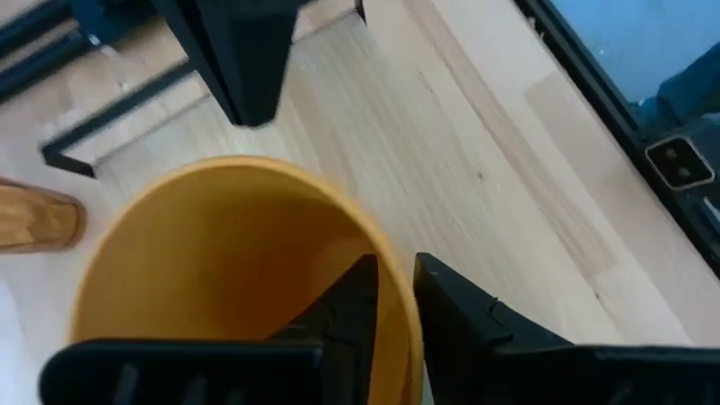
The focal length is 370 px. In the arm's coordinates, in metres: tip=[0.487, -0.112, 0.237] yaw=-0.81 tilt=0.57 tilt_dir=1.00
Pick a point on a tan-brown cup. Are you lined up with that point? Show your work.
Tan-brown cup: pixel (241, 235)
Going straight down, the gripper lands at: (414, 277)
Offset right in the picture ~ -0.055 m
Offset up in the picture ~ 0.013 m
Picture right, in the arm's axes = (cos(yaw), sin(yaw)) = (cos(-0.81), sin(-0.81)) = (0.689, -0.724)
Picture up, in the arm's axes = (-sin(yaw), cos(yaw)) = (0.724, 0.689)
Move = offset right * picture right + offset up * picture up = -0.055 * (0.689, -0.724) + 0.013 * (0.724, 0.689) = (-0.028, 0.049) m
Target = tip + move = (0.487, -0.112) + (-0.028, 0.049) = (0.459, -0.063) m
Length of the move = sqrt((-0.028)**2 + 0.049**2) = 0.056 m
Lined up (within 0.02 m)? 0.056 >= 0.02, so no
